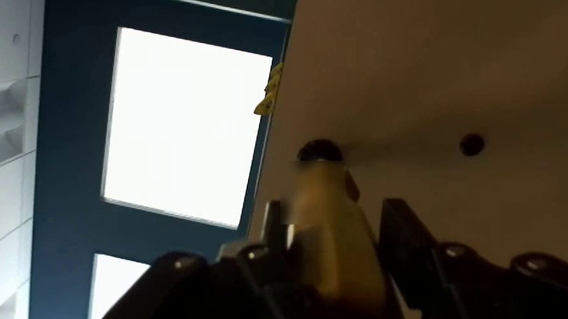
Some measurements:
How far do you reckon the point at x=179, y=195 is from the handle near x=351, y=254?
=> 345 cm
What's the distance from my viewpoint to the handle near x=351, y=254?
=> 14 cm
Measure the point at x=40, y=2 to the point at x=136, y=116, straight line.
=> 92 cm
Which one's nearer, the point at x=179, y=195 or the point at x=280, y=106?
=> the point at x=280, y=106
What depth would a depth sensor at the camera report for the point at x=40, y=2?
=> 283 cm
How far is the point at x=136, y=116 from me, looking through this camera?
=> 330 cm
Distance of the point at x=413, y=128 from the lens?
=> 28 cm
